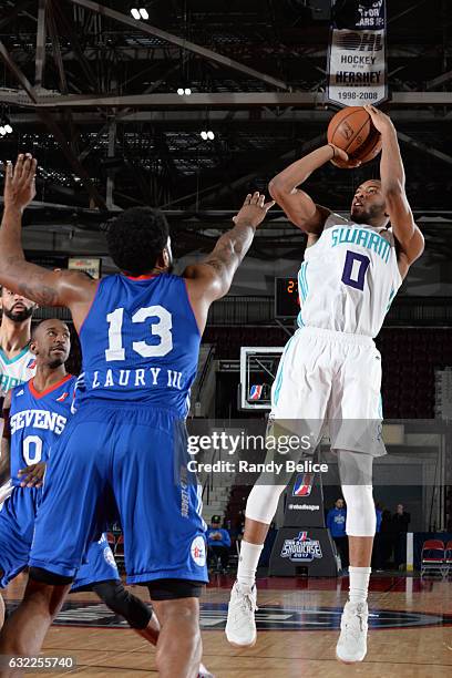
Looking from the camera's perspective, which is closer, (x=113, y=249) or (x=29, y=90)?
(x=113, y=249)

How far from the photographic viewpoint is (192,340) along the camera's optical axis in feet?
12.4

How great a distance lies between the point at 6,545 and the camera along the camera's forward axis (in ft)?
16.1

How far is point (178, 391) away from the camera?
379cm

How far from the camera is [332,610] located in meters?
10.4

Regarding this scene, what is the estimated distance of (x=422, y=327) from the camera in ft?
90.2

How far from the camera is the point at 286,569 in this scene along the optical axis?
15.7 meters

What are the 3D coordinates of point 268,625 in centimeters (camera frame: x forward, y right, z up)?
(863, 39, -261)

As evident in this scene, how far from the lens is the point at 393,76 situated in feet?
61.3

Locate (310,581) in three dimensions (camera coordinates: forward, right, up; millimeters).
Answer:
(16000, 1434, -4095)

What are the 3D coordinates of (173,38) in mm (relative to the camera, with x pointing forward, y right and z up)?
(13969, -777, 4442)

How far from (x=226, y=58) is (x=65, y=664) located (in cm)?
1142

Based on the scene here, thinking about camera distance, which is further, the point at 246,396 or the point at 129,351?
the point at 246,396

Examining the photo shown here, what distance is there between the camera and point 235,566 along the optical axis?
19719 millimetres

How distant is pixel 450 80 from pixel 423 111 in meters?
3.07

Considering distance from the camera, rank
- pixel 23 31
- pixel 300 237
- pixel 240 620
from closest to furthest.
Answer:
1. pixel 240 620
2. pixel 23 31
3. pixel 300 237

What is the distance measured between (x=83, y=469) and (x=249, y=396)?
11704mm

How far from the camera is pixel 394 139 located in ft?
15.5

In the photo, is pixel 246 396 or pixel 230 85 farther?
pixel 230 85

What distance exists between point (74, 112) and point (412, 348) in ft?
45.5

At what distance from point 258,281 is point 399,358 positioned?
4.67 metres

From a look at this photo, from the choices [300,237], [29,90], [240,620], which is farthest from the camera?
[300,237]

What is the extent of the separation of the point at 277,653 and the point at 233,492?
58.4 feet
